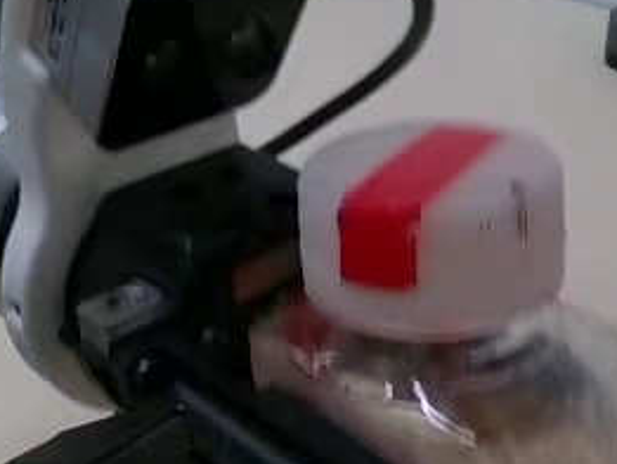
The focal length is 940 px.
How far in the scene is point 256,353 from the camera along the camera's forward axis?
0.168 meters

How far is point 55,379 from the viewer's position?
8.65 inches

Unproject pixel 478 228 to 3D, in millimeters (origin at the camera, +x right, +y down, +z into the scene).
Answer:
(25, 0, 136)

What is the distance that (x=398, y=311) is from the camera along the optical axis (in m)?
0.140

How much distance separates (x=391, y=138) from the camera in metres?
0.158

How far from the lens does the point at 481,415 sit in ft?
0.459

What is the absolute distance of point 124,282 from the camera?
0.637 ft

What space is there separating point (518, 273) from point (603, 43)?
654 millimetres

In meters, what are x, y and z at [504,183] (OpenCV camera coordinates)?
(0.030, -0.007, 0.139)

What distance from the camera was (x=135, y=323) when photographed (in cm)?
18.3

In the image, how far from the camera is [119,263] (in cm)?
19.6

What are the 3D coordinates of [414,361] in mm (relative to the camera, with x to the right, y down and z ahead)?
(17, 20, 144)

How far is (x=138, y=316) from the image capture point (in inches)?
7.21
